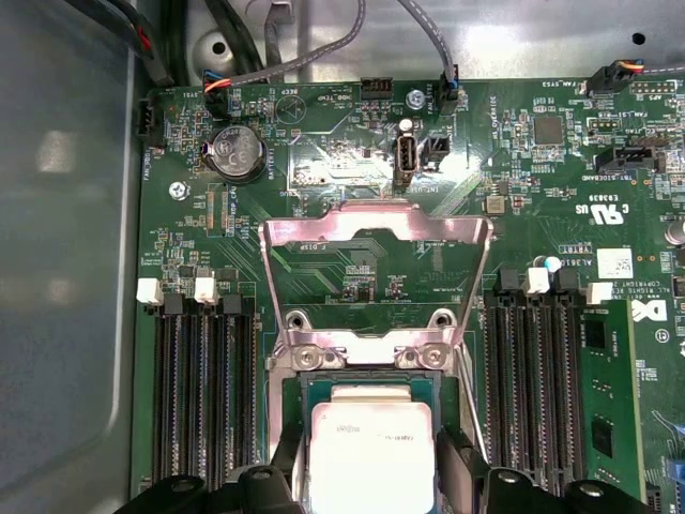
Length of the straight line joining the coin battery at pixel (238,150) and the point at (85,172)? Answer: 2.1 in or so.
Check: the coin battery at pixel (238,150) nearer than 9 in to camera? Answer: Yes
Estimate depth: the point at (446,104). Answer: Its depth is about 6.3 in.
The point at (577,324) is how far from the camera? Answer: Maybe 6.0 in.
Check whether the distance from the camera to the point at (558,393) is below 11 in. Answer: Yes
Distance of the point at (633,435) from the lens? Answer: It's 4.9 in away.
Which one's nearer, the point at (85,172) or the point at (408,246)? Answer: Going with the point at (85,172).
